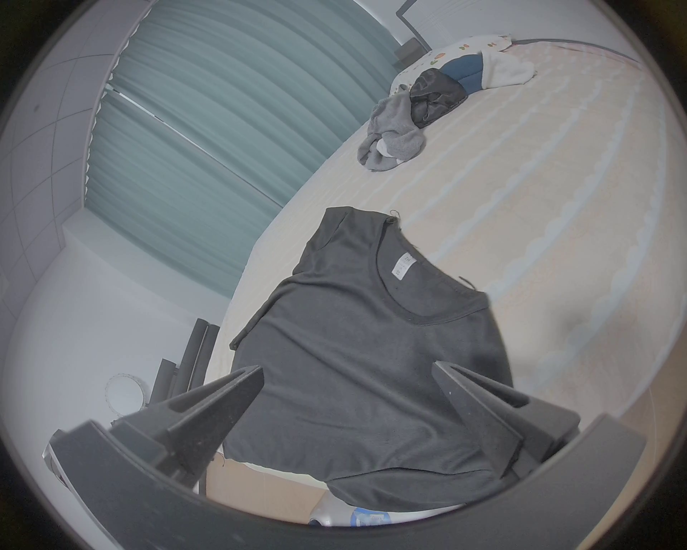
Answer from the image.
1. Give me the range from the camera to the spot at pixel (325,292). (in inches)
12.3 inches
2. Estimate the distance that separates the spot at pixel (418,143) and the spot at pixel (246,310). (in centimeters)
73.3 centimeters
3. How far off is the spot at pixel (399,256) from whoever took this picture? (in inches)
9.1 inches
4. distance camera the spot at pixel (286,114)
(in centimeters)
110.6 centimeters
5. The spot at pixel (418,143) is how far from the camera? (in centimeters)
30.9 centimeters
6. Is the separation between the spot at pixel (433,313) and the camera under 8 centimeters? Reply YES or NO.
NO
